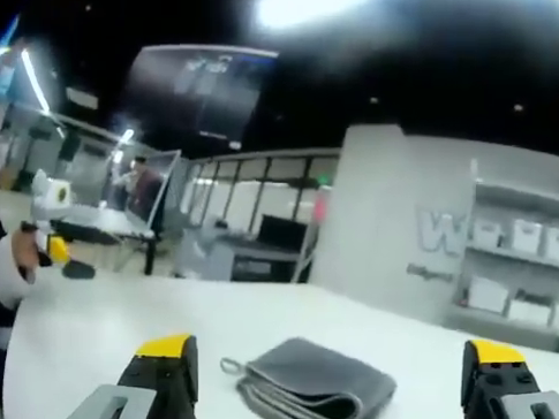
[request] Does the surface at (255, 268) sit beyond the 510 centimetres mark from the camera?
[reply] nope
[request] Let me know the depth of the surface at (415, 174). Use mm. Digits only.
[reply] 2531
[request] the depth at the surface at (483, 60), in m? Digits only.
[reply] 1.213
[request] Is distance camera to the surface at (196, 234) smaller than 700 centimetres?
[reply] yep
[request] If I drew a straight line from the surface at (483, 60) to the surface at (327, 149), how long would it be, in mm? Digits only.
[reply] 2897
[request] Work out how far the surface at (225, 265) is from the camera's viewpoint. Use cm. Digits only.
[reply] 234.2
